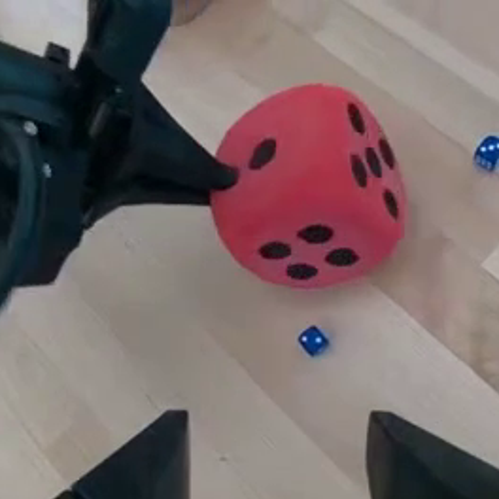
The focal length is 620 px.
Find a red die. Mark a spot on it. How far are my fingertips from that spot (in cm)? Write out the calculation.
Where the fingertips would meet: pixel (286, 438), depth ≈ 10.9 cm
Red die: pixel (312, 210), depth ≈ 29.7 cm
Ahead = object depth − fingertip depth = 29.7 − 10.9 = 18.8 cm
Right of the fingertips ≈ 3.1 cm
Down from the fingertips ≈ -7.8 cm
Distance = √(ahead² + right² + down²) = √(18.8² + 3.1² + (-7.8)²) = 20.6 cm
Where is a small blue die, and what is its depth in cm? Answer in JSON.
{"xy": [492, 148], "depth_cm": 34.7}
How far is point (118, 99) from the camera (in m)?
0.254
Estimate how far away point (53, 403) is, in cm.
42.8
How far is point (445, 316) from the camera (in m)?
0.353
